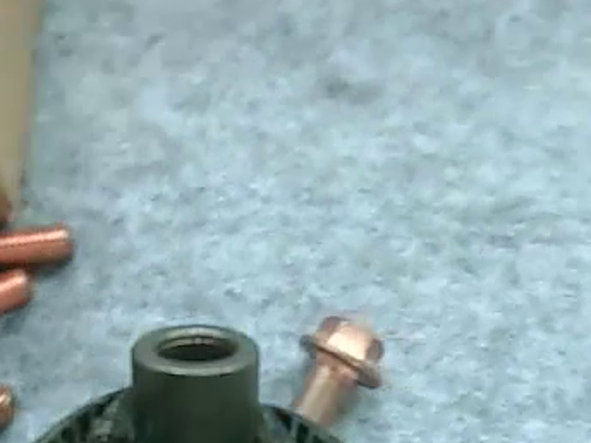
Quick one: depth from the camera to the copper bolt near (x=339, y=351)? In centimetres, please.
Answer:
About 16.5 centimetres
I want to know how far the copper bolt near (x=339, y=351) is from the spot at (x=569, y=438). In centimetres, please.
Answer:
About 5.9 centimetres
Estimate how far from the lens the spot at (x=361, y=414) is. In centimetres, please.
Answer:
About 17.7 centimetres
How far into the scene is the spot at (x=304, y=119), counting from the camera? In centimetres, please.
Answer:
About 20.4 centimetres
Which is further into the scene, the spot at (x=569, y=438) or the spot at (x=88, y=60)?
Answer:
The spot at (x=88, y=60)
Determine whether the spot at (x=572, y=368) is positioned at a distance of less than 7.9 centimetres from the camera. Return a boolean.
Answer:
False
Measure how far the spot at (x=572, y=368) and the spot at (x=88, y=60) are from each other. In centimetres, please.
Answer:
About 14.4 centimetres
